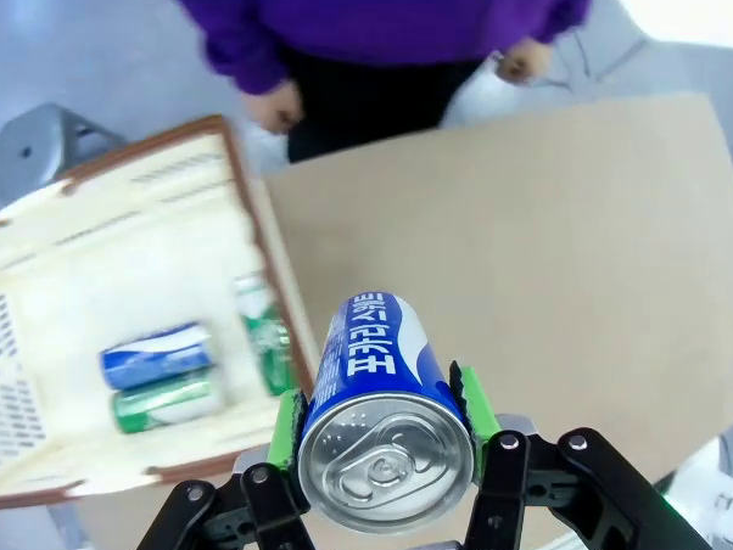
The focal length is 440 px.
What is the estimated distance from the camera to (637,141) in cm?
56.6

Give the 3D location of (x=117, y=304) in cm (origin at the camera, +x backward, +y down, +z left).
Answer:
(-47.1, 3.5, 29.9)

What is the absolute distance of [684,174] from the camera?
1.891 ft

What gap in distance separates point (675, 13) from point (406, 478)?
1.024 m

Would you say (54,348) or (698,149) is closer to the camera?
(54,348)

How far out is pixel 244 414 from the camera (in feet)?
1.392

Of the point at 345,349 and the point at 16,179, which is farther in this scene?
the point at 16,179

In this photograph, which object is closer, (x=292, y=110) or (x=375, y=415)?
(x=375, y=415)

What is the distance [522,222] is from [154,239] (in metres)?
0.455

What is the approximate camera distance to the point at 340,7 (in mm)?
359

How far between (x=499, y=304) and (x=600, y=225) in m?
0.193

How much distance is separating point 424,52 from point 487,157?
168 millimetres

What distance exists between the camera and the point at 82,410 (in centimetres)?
45.5

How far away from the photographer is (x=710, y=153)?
1.935 feet

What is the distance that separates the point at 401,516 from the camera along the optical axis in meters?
0.112

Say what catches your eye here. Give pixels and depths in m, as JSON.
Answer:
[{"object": "green can", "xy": [167, 402], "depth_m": 0.429}, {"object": "shopping basket", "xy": [52, 228], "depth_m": 0.356}]

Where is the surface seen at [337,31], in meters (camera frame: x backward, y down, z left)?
(-0.390, -0.242, 0.027)

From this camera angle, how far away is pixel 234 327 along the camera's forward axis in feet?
1.597
